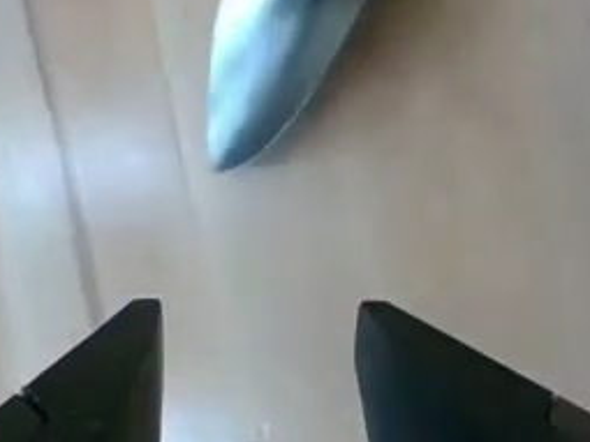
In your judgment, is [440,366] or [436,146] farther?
[436,146]

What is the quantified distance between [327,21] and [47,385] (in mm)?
112

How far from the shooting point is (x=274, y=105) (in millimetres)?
172

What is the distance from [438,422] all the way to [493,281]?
0.088 m

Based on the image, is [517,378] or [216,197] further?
[216,197]

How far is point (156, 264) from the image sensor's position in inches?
8.81

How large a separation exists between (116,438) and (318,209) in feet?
0.392

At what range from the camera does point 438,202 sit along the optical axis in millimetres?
169

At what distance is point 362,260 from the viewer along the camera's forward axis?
0.600 feet

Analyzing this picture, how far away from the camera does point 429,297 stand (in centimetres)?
17.4

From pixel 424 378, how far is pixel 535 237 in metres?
0.082

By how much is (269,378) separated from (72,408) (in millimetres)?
138

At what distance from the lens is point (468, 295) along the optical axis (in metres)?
0.168

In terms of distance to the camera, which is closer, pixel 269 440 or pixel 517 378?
pixel 517 378

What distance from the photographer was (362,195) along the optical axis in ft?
0.583

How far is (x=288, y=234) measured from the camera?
0.194 meters

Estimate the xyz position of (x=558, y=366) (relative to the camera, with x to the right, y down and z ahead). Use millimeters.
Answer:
(52, 29, 160)

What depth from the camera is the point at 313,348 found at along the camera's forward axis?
0.196 m

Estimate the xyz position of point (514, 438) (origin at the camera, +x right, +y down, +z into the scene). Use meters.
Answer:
(0.019, 0.019, 0.070)

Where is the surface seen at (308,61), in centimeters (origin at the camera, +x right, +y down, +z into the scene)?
(0.3, -3.5, 16.5)

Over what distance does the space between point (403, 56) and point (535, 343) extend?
0.217 ft
